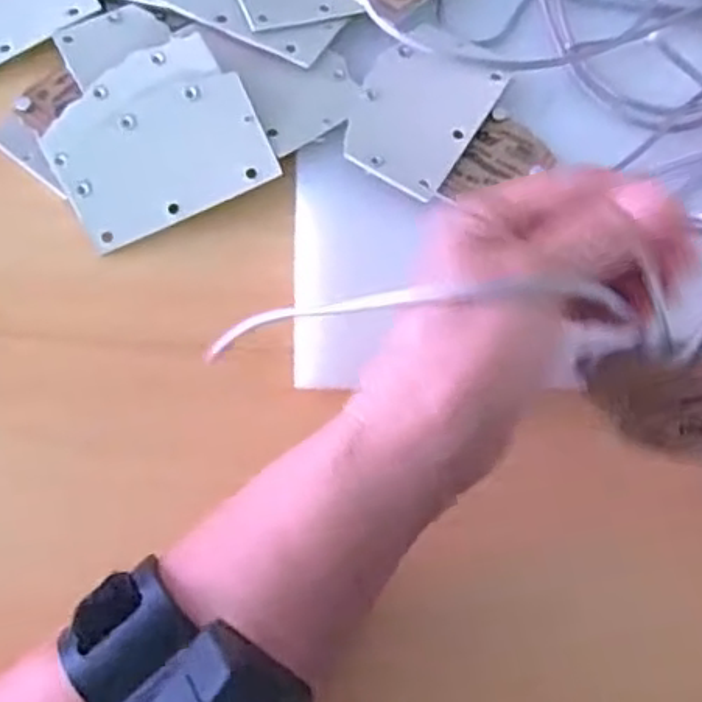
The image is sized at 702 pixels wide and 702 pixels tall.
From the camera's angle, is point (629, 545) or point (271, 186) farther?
point (271, 186)

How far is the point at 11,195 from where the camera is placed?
1.228ft

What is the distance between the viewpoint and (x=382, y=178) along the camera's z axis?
0.365 meters

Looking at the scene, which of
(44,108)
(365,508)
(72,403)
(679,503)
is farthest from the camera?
(44,108)

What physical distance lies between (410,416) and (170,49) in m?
0.217

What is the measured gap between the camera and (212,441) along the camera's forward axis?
35.6cm

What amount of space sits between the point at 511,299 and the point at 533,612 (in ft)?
0.415

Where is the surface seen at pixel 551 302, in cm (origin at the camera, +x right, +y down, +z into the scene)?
(6.2, -1.5, 27.0)

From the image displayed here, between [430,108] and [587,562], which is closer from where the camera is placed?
[587,562]

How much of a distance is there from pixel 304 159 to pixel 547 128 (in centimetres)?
10.8

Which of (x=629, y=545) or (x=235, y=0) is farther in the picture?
(x=235, y=0)

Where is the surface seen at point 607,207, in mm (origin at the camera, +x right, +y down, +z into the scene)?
(82, -46, 279)

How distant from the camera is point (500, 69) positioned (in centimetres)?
38.8

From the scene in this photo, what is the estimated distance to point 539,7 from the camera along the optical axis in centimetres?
40.6

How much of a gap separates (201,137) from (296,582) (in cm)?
19.9

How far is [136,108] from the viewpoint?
37.0cm

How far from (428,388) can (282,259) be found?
127mm

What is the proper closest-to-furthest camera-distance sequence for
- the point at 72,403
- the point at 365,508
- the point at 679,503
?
the point at 365,508
the point at 679,503
the point at 72,403

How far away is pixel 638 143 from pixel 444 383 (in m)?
0.187

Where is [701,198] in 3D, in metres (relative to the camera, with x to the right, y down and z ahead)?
(0.151, -0.066, 0.376)

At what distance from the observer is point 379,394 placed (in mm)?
269

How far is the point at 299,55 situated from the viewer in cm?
38.6

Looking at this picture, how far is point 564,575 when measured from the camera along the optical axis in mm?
325
